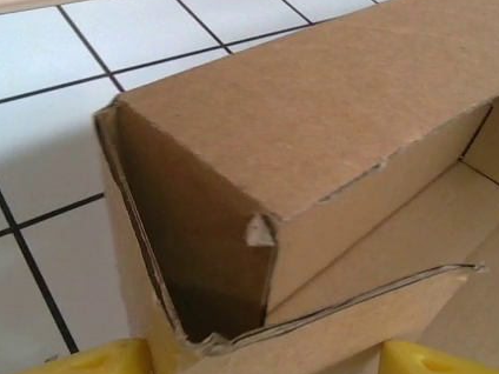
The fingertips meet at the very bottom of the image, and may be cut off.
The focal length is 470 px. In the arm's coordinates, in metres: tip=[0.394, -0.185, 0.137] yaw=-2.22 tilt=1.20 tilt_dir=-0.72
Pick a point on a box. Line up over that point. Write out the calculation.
Box: at (310, 186)
Going straight down, the gripper lands at: (263, 363)
Error right in the picture ~ -0.001 m
Error up in the picture ~ 0.011 m
Picture right, in the arm's axes = (cos(yaw), sin(yaw)) = (cos(-2.22), sin(-2.22)) = (-0.605, -0.797)
Picture up, in the arm's axes = (-sin(yaw), cos(yaw)) = (0.797, -0.605)
Move = error right * picture right + error up * picture up = -0.001 * (-0.605, -0.797) + 0.011 * (0.797, -0.605) = (0.009, -0.006) m
New position = tip + move = (0.394, -0.185) + (0.009, -0.006) = (0.403, -0.191) m
Length of the move = sqrt(0.009**2 + (-0.006)**2) = 0.011 m
Lined up before moving (within 0.02 m)? 0.011 < 0.02, so yes
